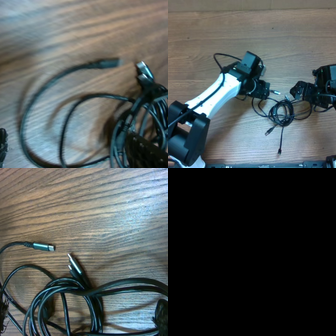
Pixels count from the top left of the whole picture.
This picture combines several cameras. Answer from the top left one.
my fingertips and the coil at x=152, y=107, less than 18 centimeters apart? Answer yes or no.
yes
